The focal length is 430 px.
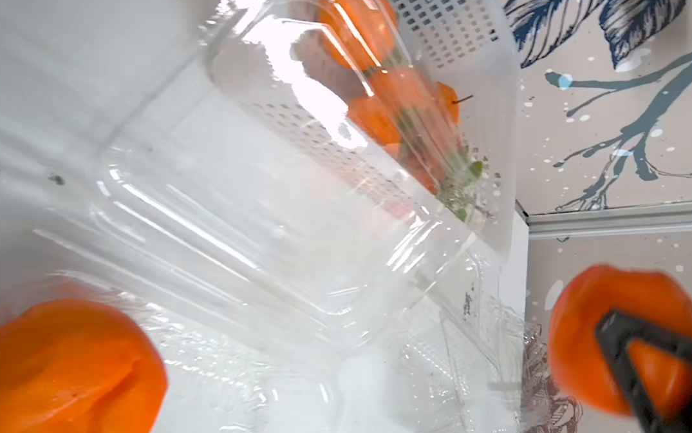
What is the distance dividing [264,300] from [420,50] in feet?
1.103

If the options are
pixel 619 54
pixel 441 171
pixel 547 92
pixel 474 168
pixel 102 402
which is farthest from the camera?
pixel 547 92

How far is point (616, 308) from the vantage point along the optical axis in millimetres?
180

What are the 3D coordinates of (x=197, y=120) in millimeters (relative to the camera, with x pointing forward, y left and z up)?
(297, 91, 56)

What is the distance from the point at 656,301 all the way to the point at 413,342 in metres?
0.317

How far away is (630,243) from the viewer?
0.793 m

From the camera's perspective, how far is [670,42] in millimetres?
461

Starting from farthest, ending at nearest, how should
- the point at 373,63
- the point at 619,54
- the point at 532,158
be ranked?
the point at 532,158
the point at 619,54
the point at 373,63

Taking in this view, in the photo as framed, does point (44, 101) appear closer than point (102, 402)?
No

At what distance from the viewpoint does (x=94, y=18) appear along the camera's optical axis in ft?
0.843

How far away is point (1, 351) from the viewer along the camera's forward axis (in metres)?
0.174

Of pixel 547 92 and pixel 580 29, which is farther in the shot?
pixel 547 92

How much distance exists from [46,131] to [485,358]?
59.3 cm

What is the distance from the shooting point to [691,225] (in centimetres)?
73.0

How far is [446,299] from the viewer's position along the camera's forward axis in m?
0.551

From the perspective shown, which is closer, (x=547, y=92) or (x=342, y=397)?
(x=342, y=397)

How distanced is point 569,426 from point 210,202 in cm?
77.5

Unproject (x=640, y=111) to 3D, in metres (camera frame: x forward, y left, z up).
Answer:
(0.566, -0.415, 0.138)

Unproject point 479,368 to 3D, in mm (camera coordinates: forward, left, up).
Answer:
(620, -203, -216)

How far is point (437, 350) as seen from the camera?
0.523 metres

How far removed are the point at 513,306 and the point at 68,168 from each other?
0.704 meters

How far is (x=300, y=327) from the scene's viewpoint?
351 millimetres

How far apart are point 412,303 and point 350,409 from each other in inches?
5.42
